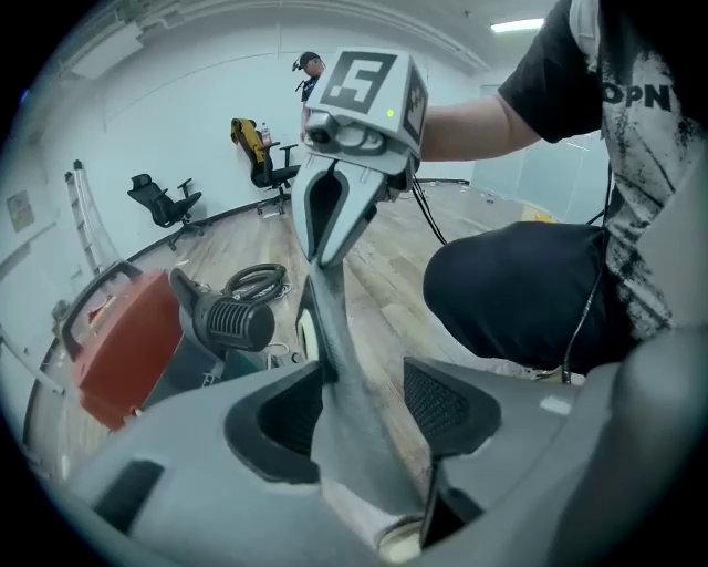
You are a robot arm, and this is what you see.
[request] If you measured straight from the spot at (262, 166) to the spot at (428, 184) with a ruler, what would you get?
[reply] 2.80 metres
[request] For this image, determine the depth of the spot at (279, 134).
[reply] 1.71 metres
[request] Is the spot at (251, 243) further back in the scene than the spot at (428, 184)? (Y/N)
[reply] N
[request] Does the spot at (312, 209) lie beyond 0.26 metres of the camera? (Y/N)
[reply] N
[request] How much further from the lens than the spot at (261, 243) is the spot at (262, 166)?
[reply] 0.36 metres
